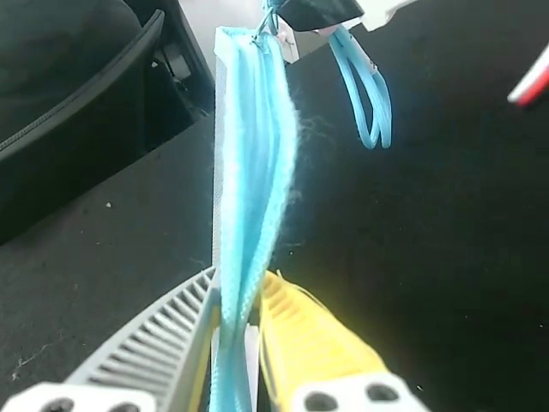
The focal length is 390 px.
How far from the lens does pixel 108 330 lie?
34.9 cm

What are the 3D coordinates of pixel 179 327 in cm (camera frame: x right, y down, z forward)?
(-2.1, 3.1, 9.6)

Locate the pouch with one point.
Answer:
(254, 171)

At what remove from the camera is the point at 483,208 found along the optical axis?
0.291 meters

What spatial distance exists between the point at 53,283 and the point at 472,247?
1.302 feet

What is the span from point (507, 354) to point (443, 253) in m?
0.074

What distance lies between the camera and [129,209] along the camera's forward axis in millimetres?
446

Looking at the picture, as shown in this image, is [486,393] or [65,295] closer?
[486,393]

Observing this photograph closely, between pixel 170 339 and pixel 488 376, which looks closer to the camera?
pixel 170 339

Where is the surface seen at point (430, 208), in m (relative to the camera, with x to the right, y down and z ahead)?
(0.130, 0.006, 0.307)

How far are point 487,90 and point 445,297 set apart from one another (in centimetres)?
21.6

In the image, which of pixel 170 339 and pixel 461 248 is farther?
pixel 461 248

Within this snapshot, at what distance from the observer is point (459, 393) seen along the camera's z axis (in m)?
0.227

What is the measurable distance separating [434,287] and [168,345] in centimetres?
22.7

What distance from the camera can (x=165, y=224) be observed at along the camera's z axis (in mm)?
410

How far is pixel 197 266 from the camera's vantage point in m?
0.358

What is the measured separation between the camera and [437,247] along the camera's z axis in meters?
0.285

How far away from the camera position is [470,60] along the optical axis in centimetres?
40.0
